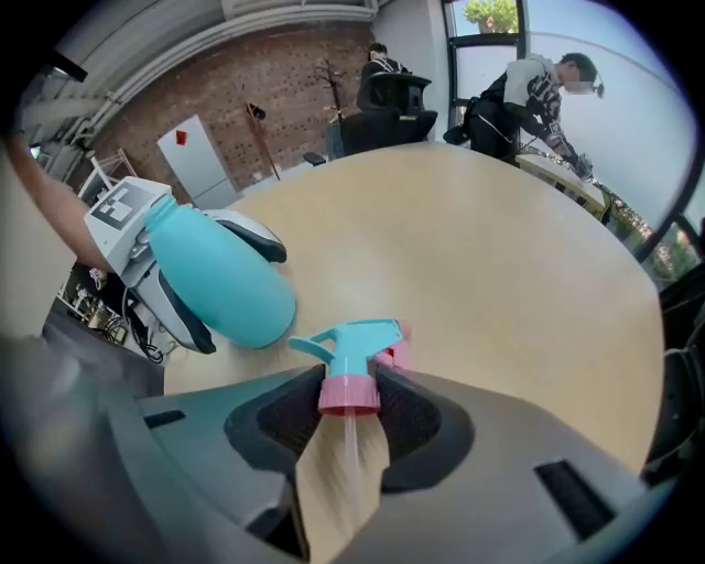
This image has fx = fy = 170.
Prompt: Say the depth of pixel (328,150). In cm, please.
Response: 225.3

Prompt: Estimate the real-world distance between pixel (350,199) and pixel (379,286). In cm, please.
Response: 22.1

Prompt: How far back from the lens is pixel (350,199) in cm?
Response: 32.2

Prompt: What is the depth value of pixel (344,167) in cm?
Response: 45.2

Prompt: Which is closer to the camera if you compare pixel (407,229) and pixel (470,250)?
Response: pixel (470,250)

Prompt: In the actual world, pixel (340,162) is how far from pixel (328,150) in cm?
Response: 250.1

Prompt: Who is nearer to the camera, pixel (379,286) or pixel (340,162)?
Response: pixel (379,286)

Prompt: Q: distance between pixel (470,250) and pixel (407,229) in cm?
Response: 9.9

